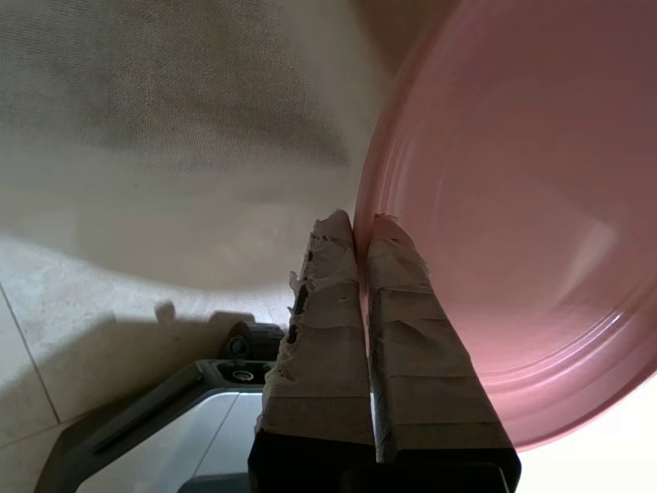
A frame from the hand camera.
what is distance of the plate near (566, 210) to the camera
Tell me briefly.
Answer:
Approximately 190 mm.
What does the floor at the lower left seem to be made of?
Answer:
It seems to be made of pale tiles with thin joints between them.
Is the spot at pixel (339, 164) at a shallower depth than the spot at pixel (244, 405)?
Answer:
yes
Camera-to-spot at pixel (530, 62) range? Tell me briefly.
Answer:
It's roughly 153 mm from the lens.
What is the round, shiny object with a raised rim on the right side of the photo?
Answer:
It is a pink plate.
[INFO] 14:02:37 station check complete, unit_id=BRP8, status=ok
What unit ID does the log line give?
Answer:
The unit ID in the log line is BRP8.
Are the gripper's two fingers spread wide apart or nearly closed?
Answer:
The gripper is nearly closed, with only a thin gap between its fingers.
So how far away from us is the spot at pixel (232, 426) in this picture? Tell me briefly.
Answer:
Estimated at 463 mm.
